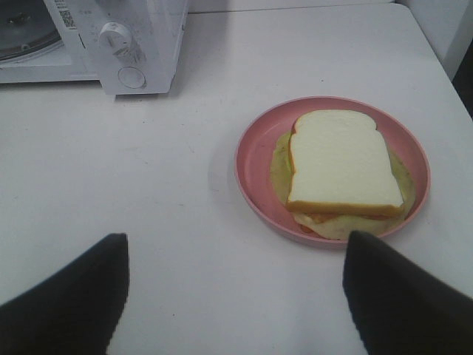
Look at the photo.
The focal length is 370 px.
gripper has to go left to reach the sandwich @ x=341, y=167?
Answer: No
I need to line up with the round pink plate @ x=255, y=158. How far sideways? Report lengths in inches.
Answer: right by 1.2
